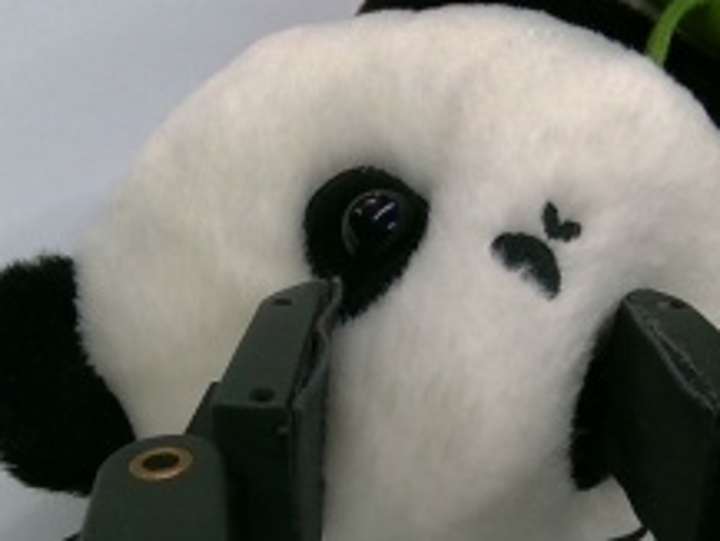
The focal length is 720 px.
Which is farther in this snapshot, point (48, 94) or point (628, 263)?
point (48, 94)

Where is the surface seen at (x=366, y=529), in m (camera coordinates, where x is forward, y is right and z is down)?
(0.095, 0.001, 0.035)

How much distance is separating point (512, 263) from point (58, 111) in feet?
0.580

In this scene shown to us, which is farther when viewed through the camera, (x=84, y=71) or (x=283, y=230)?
(x=84, y=71)

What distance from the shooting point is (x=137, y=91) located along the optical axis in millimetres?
239

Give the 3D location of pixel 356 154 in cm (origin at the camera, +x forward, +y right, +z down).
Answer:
(12.1, 0.0, -1.9)

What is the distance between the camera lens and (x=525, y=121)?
0.378ft

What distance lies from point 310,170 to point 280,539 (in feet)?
0.193

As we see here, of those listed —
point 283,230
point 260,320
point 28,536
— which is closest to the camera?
point 260,320

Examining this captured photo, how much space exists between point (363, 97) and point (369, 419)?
5.9cm

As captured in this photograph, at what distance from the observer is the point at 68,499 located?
0.512ft

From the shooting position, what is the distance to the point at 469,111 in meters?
0.121

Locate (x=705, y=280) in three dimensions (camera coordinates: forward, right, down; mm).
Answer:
(102, 51, 1)

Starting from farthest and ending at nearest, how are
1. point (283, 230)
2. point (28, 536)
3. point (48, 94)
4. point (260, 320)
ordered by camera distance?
point (48, 94) > point (28, 536) > point (283, 230) > point (260, 320)

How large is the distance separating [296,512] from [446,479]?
2.5 cm

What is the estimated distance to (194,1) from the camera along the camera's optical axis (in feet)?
0.902

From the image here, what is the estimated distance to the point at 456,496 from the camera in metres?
0.092

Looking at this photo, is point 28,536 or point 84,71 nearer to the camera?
point 28,536

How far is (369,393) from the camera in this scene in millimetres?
98

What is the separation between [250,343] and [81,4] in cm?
21.6

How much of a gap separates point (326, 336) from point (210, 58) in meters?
0.189

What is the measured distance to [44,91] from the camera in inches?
9.04

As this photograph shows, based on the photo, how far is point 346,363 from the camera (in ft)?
0.330
